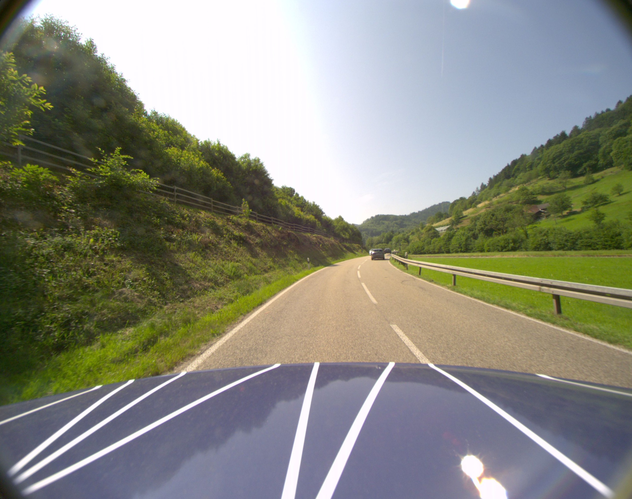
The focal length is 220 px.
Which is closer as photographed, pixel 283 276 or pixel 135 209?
pixel 135 209

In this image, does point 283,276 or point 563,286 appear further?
point 563,286

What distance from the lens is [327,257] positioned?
29.2m

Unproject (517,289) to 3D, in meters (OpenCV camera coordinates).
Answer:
(5.09, 0.95, 5.64)

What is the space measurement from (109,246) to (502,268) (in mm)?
45170

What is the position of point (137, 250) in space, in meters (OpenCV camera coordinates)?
(-5.19, -0.04, 6.42)

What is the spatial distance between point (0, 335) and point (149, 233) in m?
4.94

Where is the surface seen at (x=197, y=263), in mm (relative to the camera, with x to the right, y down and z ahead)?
(-4392, 440, 8118)

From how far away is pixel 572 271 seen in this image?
88.1 feet

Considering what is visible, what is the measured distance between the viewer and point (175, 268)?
6.94 meters

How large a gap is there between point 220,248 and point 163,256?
371 centimetres

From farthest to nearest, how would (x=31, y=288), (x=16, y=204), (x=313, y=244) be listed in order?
(x=313, y=244) > (x=16, y=204) > (x=31, y=288)

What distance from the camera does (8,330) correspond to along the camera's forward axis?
10.8 ft

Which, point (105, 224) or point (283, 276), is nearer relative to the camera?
point (105, 224)

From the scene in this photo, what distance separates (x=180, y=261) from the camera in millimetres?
7547

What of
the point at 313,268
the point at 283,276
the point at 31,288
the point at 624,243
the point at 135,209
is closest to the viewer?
the point at 31,288

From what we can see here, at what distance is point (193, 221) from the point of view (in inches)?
441

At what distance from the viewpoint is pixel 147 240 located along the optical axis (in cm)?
713

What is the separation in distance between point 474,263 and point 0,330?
56143mm

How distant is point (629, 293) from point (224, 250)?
27.7 meters

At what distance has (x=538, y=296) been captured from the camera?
4999mm

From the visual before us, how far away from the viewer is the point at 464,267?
40.9 meters

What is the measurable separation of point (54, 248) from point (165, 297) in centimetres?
228
